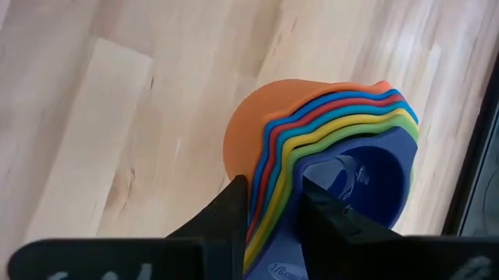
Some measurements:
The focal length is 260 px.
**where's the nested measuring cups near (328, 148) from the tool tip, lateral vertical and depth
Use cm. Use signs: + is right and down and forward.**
[+1.8, -2.2, -1.3]

